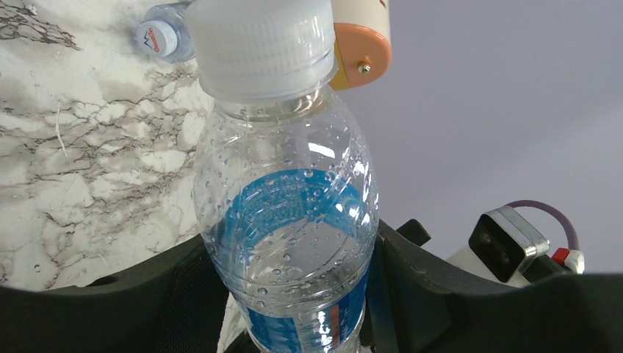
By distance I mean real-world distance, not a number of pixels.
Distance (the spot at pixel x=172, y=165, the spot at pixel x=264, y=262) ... 319 millimeters
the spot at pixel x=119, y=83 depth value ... 295 millimeters
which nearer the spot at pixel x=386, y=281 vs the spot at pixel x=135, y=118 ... the spot at pixel x=386, y=281
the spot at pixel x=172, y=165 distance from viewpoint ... 372 millimeters
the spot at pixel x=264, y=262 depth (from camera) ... 94 millimeters
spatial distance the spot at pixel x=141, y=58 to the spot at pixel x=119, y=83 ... 44 millimeters
